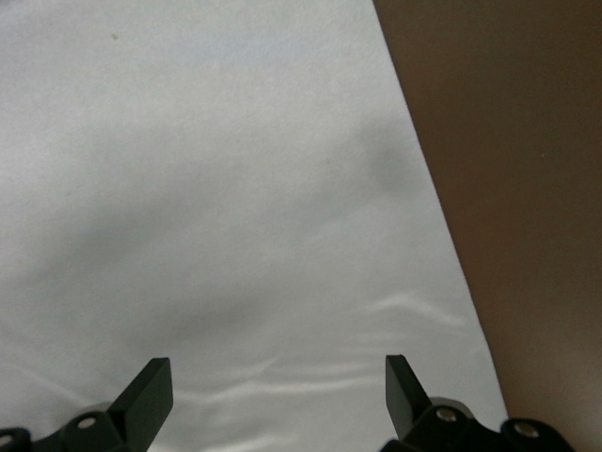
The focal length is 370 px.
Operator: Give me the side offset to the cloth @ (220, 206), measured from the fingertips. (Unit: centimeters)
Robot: left 4.6
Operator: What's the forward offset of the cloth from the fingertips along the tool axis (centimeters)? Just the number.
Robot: 9.9
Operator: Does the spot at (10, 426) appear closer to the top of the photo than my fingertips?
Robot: no
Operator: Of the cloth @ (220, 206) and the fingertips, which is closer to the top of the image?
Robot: the cloth @ (220, 206)
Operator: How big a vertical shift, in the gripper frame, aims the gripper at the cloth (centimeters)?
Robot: up 6.3
